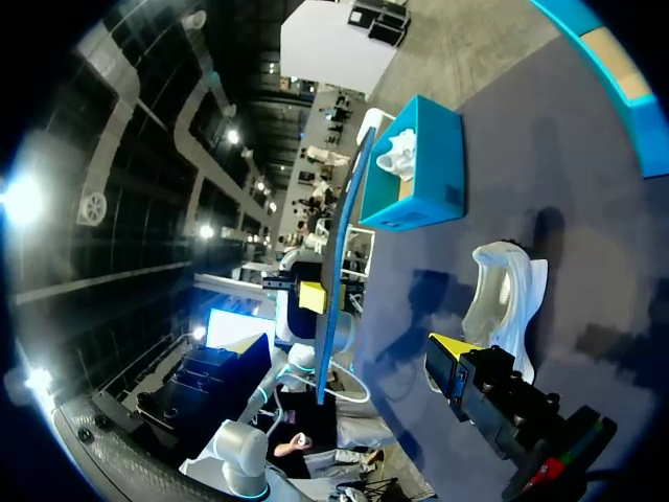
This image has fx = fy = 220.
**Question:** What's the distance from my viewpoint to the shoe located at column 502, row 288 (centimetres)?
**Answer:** 28.3 cm

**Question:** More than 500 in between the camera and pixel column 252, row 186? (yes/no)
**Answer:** No

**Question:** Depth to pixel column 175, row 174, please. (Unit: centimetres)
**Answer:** 388.8 cm

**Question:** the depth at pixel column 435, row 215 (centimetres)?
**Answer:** 49.2 cm

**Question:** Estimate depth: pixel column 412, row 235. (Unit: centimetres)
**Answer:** 66.9 cm

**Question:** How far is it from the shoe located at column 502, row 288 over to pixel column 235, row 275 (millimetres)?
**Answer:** 7346 mm

